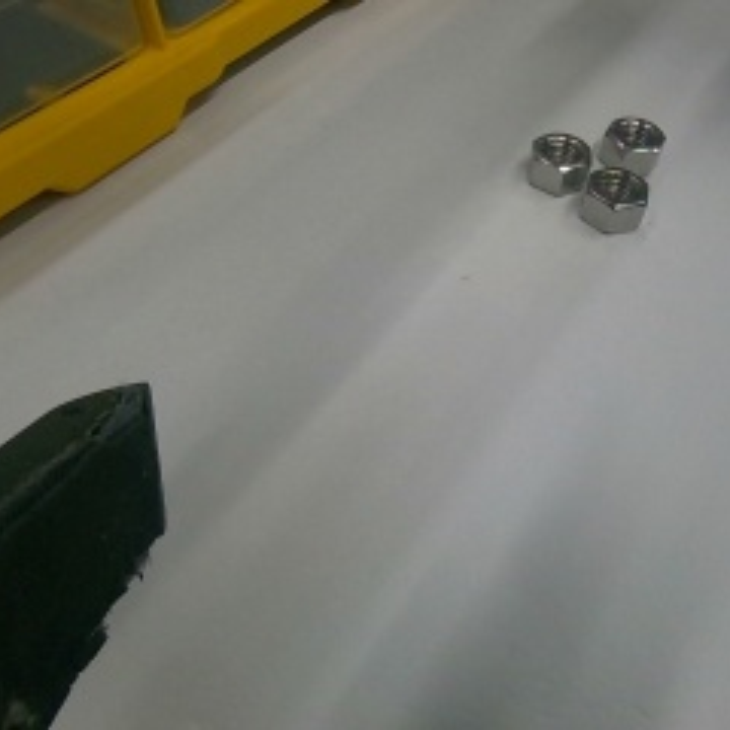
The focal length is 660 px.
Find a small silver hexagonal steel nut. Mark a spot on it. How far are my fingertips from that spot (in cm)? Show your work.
Where the fingertips would meet: at (476, 409), depth ≈ 11.4 cm
Small silver hexagonal steel nut: at (561, 150), depth ≈ 23.9 cm
Forward = object depth - fingertip depth = 23.9 - 11.4 = 12.5 cm
Right of the fingertips ≈ 4.2 cm
Down from the fingertips ≈ -8.6 cm
Straight-line distance = √(forward² + right² + down²) = √(12.5² + 4.2² + (-8.6)²) = 15.7 cm
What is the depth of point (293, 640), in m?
0.151
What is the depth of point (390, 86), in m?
0.279
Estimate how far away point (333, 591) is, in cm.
15.8
